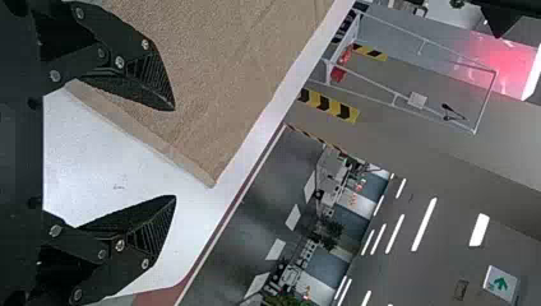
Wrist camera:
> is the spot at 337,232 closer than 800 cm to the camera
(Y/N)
N
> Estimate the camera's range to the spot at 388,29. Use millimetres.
The spot at 388,29 sits about 2488 mm away.
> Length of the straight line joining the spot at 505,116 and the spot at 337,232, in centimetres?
Straight line: 1317.8 cm.
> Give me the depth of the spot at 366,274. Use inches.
Roughly 359.3 in from the viewpoint.
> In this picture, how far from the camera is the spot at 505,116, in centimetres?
Estimated at 206.9 cm.
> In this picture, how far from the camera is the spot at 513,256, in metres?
About 2.747 m.
